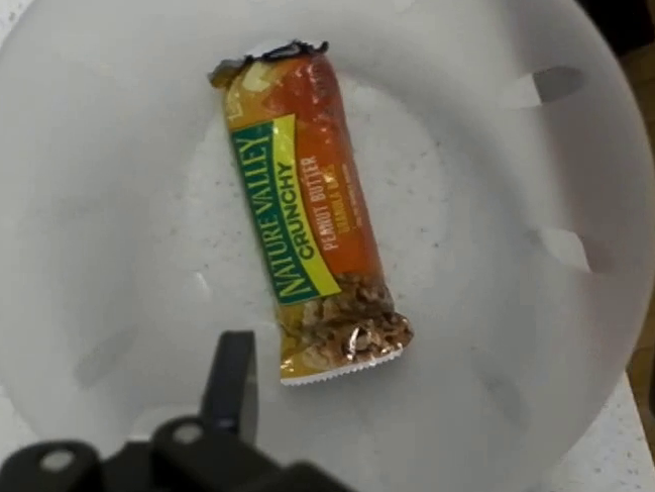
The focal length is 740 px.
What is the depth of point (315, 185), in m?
0.259
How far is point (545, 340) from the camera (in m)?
0.252
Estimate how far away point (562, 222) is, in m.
0.249
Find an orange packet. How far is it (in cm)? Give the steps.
Location: (347, 332)
Edges: (262, 54), (351, 371)
Apparent size = √((351 - 262)² + (371 - 54)²) = 329 px
Physical size ≈ 11.8 cm
Depth = focal length × physical size / apparent size = 740 × 11.8 / 329 = 26.5 cm
